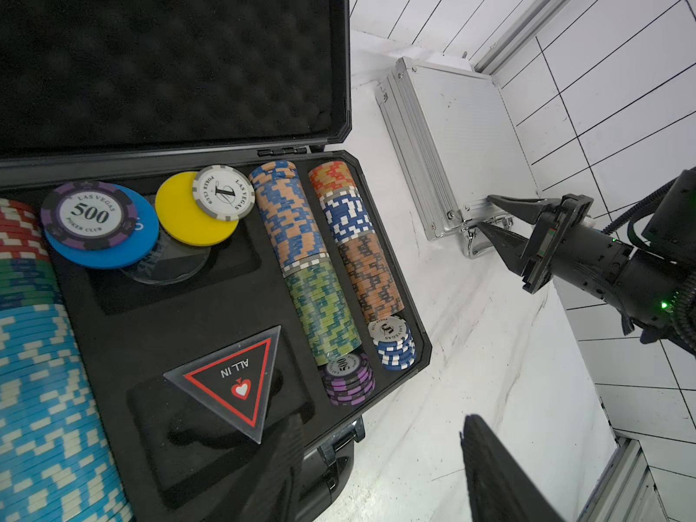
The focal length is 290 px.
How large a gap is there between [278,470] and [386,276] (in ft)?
0.615

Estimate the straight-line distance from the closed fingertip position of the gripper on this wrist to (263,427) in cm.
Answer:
13.1

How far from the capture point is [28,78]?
6.99 inches

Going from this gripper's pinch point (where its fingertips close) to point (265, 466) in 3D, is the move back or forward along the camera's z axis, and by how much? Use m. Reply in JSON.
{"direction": "back", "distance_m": 0.024}

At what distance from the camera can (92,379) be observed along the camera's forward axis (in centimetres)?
16.9

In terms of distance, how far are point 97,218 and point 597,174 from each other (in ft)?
2.089

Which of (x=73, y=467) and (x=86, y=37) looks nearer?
(x=73, y=467)

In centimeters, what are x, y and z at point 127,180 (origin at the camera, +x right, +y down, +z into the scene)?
(-14.1, -4.8, 20.2)

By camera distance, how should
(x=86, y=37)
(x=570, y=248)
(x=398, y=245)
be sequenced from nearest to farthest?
1. (x=86, y=37)
2. (x=570, y=248)
3. (x=398, y=245)

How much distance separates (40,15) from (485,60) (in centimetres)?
63.8

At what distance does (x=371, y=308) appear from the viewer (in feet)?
0.803

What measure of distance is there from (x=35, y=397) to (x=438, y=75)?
458 millimetres

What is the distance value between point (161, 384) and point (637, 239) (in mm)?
392

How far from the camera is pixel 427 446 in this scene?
30.0 cm

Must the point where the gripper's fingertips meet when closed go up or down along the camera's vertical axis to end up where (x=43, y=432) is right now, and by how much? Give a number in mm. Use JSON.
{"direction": "down", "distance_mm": 22}

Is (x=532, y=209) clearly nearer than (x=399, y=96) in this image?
Yes

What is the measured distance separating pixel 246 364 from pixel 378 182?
0.816 feet

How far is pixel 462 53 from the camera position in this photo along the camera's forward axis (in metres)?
0.537

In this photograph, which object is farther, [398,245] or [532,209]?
[398,245]

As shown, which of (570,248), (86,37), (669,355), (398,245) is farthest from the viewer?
(669,355)

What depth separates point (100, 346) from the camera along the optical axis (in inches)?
6.88

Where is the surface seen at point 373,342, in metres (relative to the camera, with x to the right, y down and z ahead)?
(0.023, 0.065, 0.248)

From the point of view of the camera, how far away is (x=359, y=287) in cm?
24.7

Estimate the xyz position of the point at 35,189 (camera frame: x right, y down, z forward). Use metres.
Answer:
(-0.175, -0.038, 0.182)

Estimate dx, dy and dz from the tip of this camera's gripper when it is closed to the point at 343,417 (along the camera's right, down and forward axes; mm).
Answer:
(-11, 59, 125)

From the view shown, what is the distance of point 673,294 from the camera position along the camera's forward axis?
216 mm

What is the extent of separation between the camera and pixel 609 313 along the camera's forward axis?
473mm
